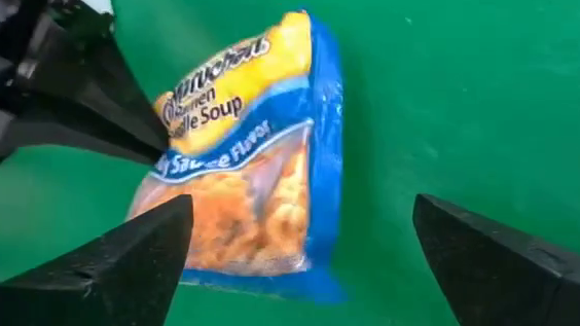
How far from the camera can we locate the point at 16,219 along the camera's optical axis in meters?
0.31

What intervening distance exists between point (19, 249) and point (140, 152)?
204 mm

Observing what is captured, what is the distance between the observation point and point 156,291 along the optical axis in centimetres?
8.2

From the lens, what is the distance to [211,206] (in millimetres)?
138

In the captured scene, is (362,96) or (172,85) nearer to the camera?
(362,96)

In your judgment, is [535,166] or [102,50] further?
[102,50]

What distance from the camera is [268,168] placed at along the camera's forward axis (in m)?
0.13

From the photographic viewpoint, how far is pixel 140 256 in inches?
2.88

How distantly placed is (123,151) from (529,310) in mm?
192

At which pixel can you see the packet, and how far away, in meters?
(252, 178), 0.133 meters

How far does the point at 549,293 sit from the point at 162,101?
18.7 cm

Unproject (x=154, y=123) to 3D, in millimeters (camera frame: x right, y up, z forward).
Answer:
(-77, 22, 188)

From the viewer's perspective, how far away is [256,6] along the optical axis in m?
0.20

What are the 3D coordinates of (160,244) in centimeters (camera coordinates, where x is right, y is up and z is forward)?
(-3.2, -2.0, 8.3)

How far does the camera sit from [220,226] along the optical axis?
0.13 meters

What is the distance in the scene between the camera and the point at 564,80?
11.9 centimetres

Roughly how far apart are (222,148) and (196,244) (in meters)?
0.04

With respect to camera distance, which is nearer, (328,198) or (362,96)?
(328,198)
